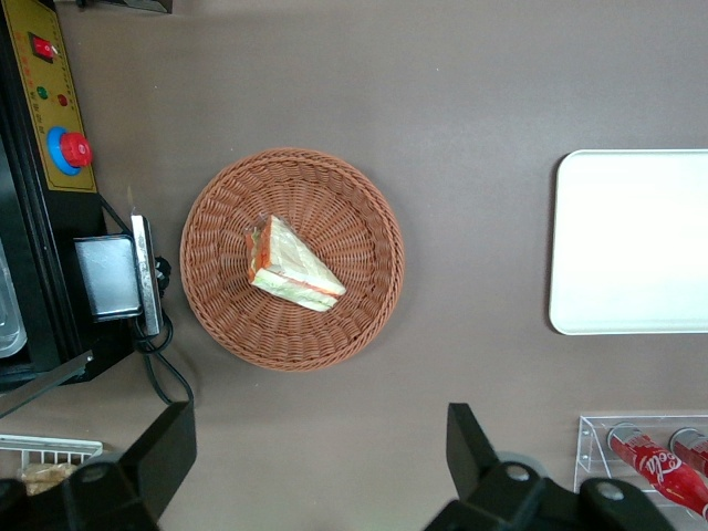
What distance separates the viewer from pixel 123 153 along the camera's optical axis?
58.6 cm

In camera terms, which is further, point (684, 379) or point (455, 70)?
point (684, 379)

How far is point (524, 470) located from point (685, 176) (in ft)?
2.233

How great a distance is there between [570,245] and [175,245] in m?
0.564

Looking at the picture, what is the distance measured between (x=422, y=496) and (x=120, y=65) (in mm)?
763

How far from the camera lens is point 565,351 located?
641mm

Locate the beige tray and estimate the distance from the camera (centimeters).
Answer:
(632, 238), 61.5 centimeters

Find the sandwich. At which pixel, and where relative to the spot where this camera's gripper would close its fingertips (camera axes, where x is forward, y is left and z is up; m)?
(291, 266), offset (0.341, 0.065, 0.059)

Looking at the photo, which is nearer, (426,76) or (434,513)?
(426,76)

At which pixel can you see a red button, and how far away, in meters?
(69, 148), 0.516 meters

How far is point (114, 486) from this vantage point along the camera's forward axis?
100 mm

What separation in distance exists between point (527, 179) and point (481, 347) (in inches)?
9.90

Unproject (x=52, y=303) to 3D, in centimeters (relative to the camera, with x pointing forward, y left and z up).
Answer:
(48.4, 34.6, -3.7)

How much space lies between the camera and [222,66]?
0.572 metres

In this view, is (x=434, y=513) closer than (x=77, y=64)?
No

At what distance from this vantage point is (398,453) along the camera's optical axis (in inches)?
26.06

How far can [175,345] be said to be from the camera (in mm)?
629

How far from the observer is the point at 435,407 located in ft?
2.138

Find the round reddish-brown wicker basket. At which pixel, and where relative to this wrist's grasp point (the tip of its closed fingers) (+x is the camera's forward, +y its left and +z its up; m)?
[220,309], offset (0.426, 0.175, 0.000)

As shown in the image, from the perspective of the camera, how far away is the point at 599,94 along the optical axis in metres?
0.585

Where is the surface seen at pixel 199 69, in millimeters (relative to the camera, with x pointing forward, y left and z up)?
(572, 211, 271)
